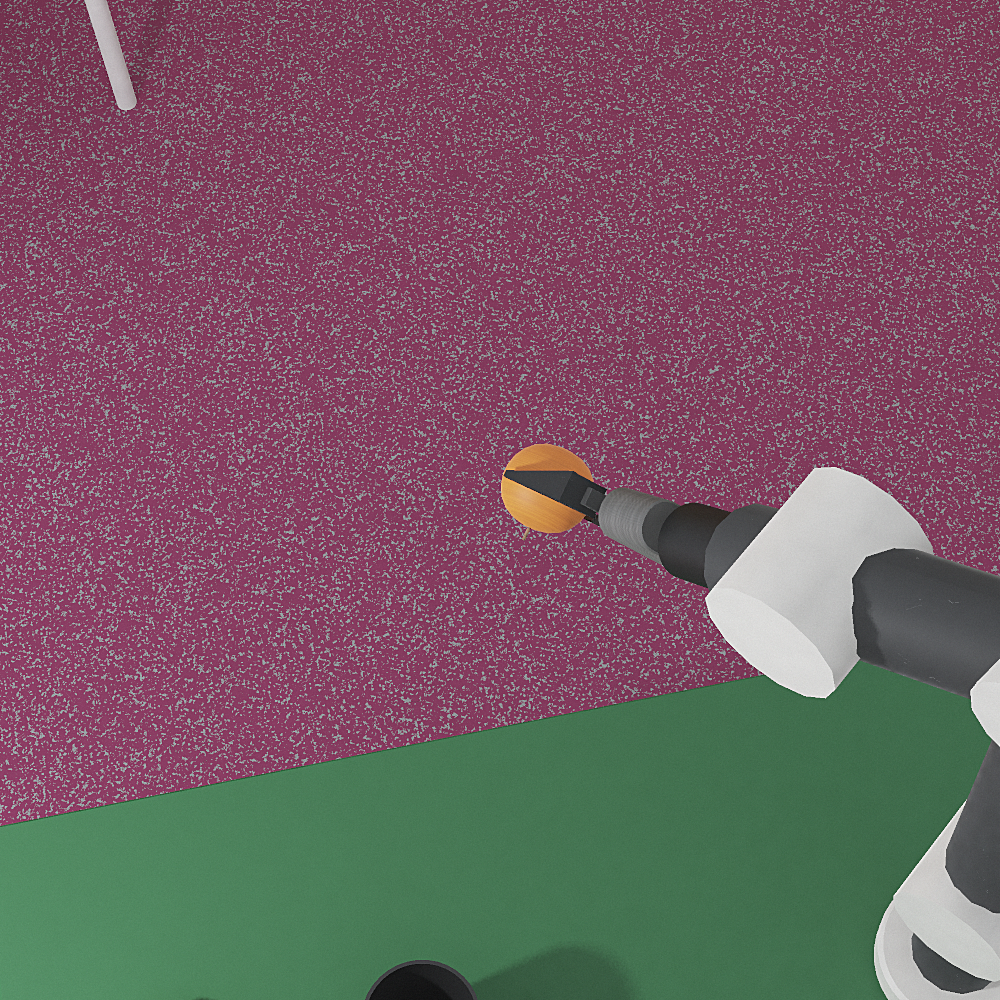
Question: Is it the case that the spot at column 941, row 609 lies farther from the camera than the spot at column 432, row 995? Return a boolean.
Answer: false

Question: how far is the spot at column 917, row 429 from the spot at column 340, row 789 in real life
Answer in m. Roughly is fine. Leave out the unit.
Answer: 1.3

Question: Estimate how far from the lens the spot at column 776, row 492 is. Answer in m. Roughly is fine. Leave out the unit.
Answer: 2.9

